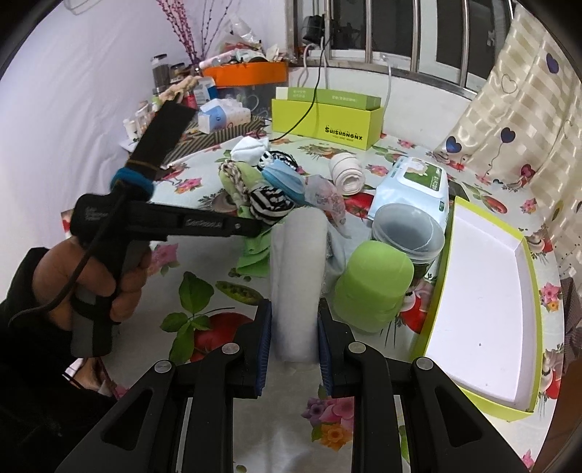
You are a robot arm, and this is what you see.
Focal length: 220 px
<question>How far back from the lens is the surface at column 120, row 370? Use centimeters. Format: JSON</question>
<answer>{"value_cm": 13.8}</answer>
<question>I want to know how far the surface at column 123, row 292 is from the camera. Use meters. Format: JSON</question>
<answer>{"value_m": 0.137}</answer>
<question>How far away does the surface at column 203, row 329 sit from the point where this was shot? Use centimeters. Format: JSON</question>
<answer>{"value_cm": 17.7}</answer>
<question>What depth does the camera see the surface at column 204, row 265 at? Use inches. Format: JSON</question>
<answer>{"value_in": 9.0}</answer>
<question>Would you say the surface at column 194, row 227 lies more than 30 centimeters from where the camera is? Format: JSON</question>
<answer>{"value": false}</answer>
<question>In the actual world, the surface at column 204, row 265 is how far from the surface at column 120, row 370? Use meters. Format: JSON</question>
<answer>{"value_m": 0.145}</answer>
